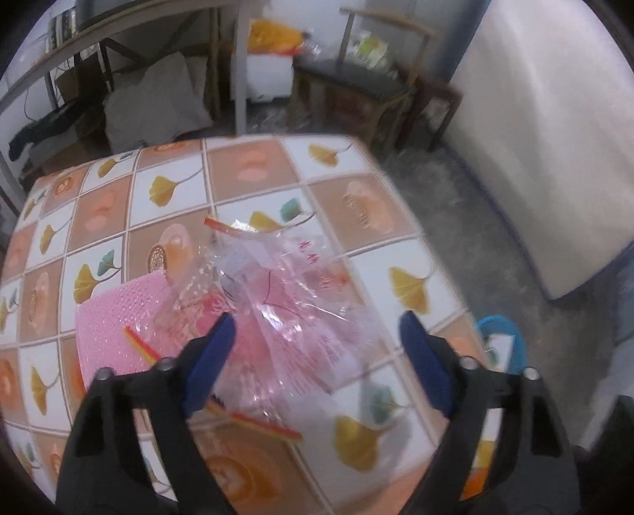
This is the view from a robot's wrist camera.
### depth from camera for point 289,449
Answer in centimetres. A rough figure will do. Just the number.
13

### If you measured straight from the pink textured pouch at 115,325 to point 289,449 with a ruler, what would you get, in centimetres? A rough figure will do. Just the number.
15

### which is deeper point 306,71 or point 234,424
point 306,71

